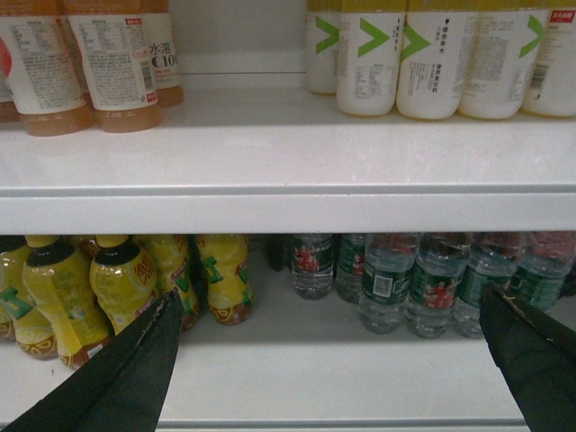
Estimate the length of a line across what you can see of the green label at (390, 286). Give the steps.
True size: about 5.8 cm
Endpoints: (363, 280), (407, 290)
Size in pixels = sqrt((407 - 363)^2 + (290 - 280)^2) = 45 px
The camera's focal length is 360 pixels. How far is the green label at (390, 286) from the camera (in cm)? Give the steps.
Distance = focal length * true size / size in pixels = 360 * 5.8 / 45 = 46.4 cm
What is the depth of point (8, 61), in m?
0.323
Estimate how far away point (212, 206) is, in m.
0.257
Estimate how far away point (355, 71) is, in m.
0.367
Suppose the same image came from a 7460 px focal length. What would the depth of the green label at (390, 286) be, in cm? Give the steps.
Distance = focal length * true size / size in pixels = 7460 * 5.8 / 45 = 961.5 cm
